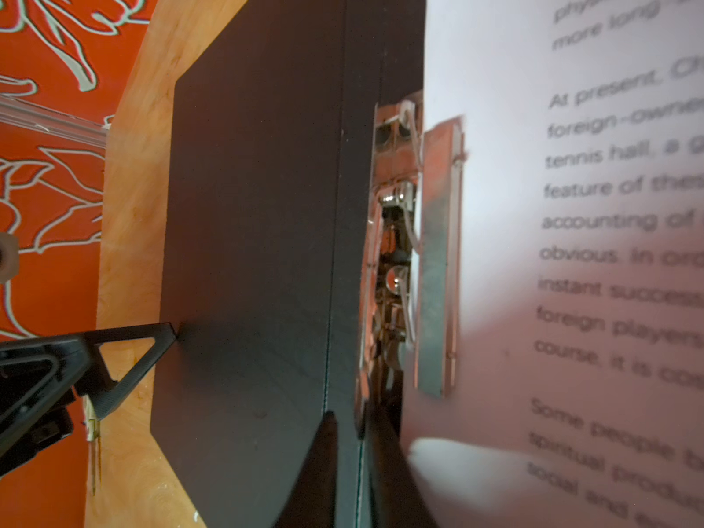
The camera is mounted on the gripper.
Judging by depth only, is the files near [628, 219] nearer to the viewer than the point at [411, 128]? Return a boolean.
True
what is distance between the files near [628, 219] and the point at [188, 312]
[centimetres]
About 24.9cm.
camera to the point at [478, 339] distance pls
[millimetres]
Maybe 75mm.
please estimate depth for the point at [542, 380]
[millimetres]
Estimated at 66mm.
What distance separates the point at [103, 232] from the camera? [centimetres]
I'd estimate 57.0cm.
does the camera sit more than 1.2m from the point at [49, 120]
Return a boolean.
False
